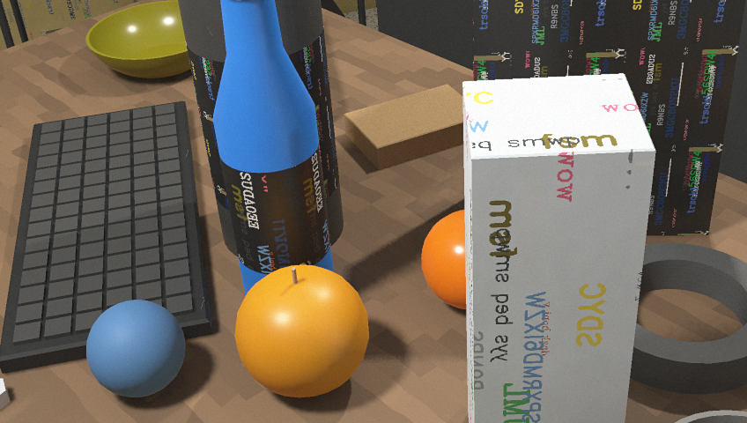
Is the gap between the camera and the box at (553, 246) smaller than 60 centimetres? (yes/no) yes
Where along the depth axis is the keyboard at (104, 232), counting from the camera? A rough figure will do. Write numbers in words. seventy centimetres
What distance separates pixel (587, 392) from the camera? A rough figure will do. Write numbers in words. forty-six centimetres
